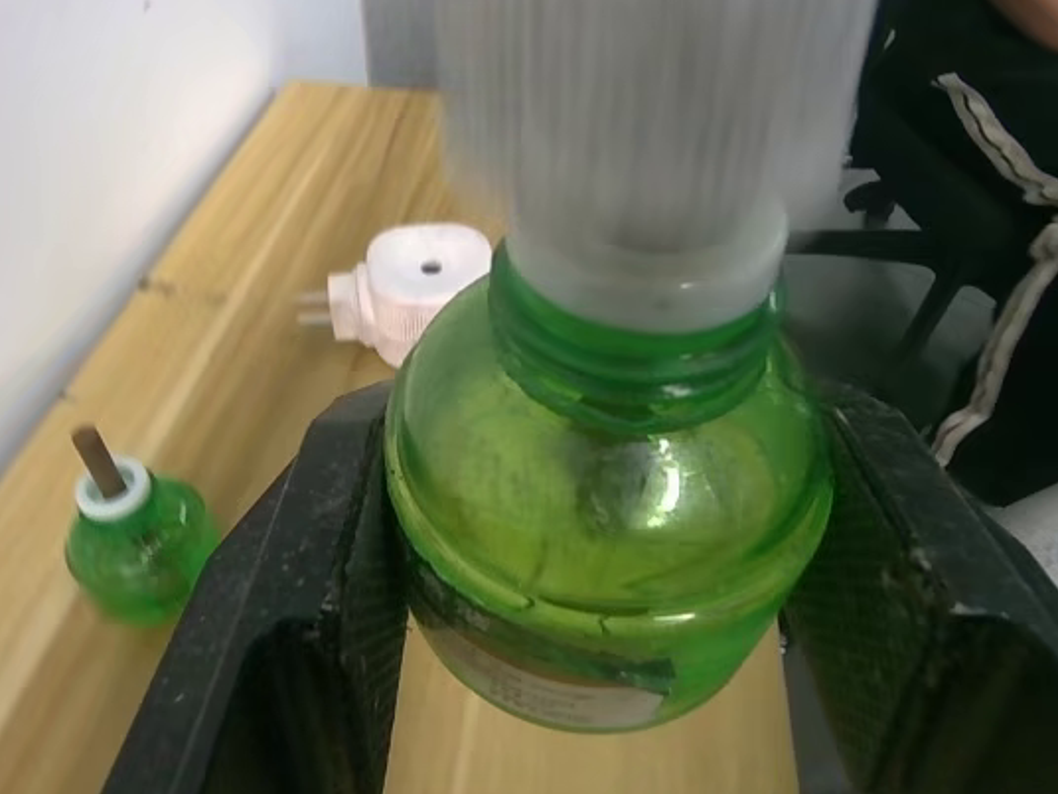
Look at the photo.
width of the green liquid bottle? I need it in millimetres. 40 millimetres
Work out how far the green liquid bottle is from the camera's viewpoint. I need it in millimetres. 63 millimetres
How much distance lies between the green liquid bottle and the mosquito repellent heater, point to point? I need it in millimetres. 273 millimetres
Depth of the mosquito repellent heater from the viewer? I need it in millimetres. 330 millimetres
